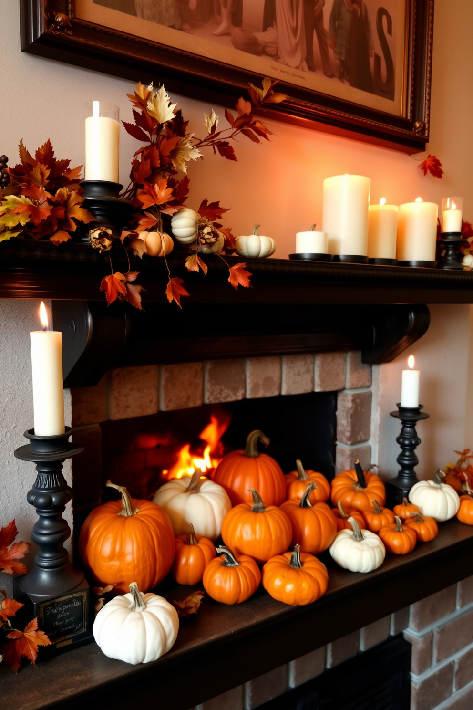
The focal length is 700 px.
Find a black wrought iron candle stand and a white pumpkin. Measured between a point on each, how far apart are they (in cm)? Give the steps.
Black wrought iron candle stand: pixel (51, 558), depth ≈ 79.4 cm
White pumpkin: pixel (136, 627), depth ≈ 76.7 cm
Gap in the image plane ≈ 12.0 cm
Depth gap = 79.4 - 76.7 = 2.7 cm
Total distance = √(gap in the image plane² + depth gap²) = √(12.0² + 2.7²) = 12.3 cm
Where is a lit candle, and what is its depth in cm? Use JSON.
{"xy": [46, 379], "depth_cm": 76.1}
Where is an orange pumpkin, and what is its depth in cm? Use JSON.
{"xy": [127, 543], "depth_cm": 84.9}
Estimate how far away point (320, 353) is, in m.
1.156
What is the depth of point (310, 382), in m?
1.152
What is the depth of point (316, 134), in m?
1.103
